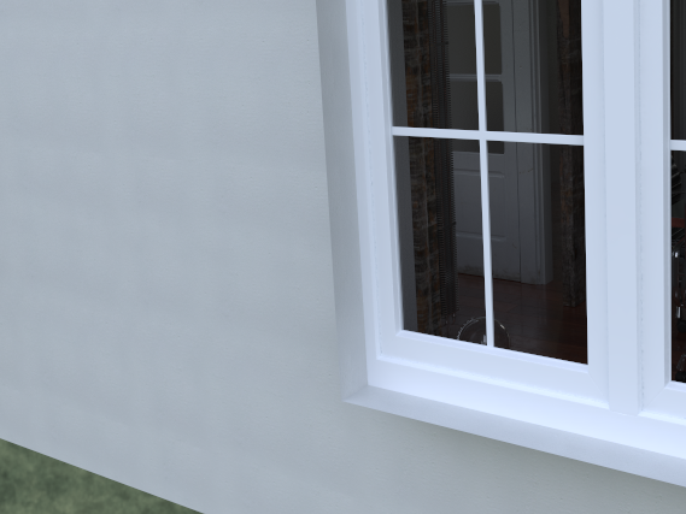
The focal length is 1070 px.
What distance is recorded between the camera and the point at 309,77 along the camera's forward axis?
120 inches

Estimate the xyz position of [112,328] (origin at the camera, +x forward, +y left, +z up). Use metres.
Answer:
(3.88, 0.84, -0.26)

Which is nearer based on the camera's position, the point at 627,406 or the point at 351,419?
the point at 627,406

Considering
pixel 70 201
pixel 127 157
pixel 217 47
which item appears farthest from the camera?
pixel 70 201

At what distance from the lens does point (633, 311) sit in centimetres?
251

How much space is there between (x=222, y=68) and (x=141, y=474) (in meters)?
1.61

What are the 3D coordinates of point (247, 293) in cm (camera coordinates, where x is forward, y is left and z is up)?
(342, 31, -11)

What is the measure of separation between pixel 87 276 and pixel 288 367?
95 cm

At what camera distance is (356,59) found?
2782 mm

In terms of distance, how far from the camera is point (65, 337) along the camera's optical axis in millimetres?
4064

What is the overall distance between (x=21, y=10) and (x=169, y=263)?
3.58ft

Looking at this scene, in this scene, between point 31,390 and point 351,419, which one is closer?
point 351,419

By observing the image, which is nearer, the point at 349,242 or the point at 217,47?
the point at 349,242

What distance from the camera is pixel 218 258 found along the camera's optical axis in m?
3.46

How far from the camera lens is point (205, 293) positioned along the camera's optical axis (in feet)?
11.6

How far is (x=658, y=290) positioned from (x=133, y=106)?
1860 millimetres

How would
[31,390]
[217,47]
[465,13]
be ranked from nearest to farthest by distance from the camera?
[217,47]
[31,390]
[465,13]

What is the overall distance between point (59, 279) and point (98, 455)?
2.27 ft

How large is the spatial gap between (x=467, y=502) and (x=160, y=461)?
128 centimetres

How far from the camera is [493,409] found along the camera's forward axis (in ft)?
9.21

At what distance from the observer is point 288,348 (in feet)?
11.1

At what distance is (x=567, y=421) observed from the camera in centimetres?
269

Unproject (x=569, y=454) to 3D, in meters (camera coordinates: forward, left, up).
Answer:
(2.58, -0.53, -0.46)
